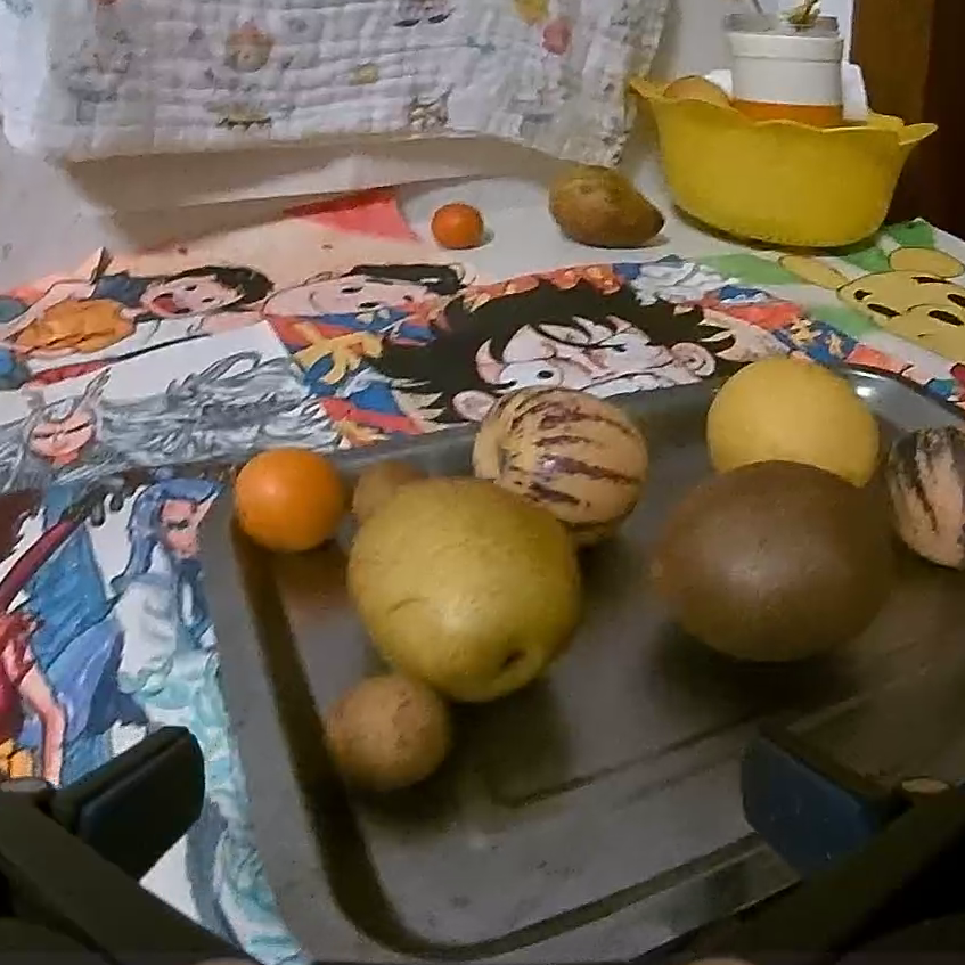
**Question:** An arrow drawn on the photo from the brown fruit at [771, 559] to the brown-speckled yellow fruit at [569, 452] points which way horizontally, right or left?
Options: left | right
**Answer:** left

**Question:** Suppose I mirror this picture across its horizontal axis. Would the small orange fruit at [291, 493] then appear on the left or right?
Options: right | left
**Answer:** left

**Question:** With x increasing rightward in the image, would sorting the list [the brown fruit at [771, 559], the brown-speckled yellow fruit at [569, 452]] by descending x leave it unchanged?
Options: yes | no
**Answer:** yes

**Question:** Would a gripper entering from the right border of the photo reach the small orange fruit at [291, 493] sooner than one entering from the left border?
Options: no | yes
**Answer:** no

